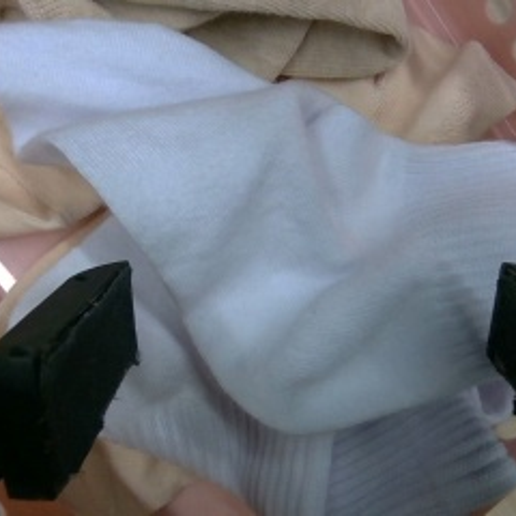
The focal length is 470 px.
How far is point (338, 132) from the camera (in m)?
0.110
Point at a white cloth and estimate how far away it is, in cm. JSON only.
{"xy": [327, 235], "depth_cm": 11.2}
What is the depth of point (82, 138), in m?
0.094
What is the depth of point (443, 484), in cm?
10.8
